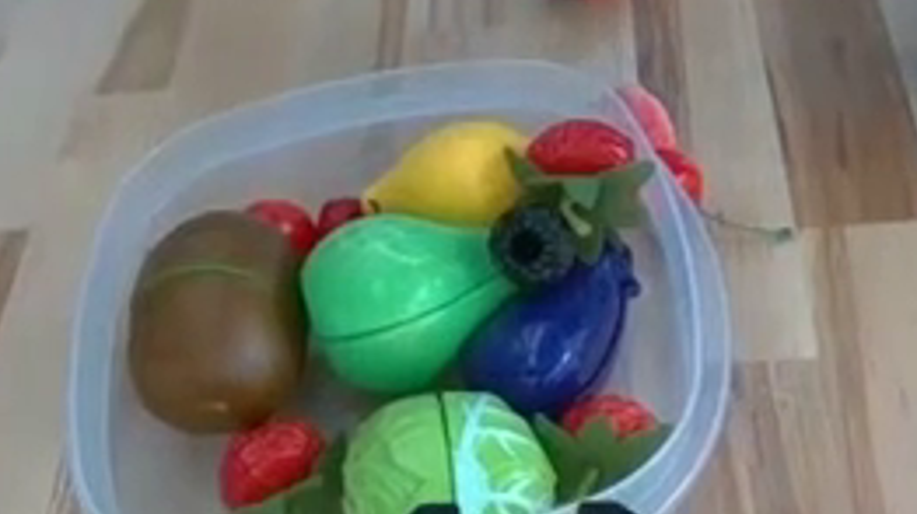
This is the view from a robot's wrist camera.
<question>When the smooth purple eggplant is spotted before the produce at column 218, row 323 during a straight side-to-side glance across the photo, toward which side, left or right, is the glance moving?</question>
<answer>left</answer>
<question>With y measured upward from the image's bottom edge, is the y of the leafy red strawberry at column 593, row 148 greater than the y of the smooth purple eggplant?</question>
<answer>yes</answer>
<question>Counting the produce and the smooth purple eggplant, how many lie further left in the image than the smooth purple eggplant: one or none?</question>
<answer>one</answer>
